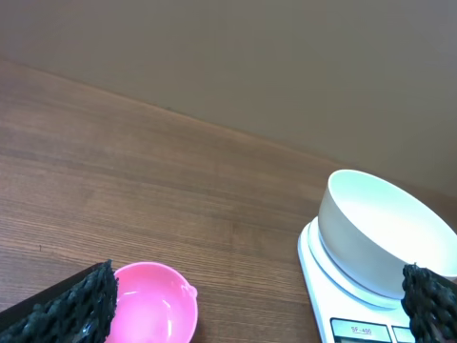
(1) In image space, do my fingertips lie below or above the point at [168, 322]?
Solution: above
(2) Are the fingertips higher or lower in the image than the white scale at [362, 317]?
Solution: higher
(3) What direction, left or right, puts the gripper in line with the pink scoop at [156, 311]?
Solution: left
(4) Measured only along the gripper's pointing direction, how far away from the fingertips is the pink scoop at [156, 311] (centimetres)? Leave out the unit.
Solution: 9.6
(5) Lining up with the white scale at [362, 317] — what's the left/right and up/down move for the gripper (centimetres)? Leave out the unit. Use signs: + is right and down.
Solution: [+9.5, +19.2]
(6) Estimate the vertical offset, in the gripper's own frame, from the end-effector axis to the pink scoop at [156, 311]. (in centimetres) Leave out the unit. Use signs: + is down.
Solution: +13.0
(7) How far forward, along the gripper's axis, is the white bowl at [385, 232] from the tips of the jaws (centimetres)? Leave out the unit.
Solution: 26.0
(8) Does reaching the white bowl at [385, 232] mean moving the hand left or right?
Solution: right
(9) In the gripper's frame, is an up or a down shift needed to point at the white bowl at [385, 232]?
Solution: down
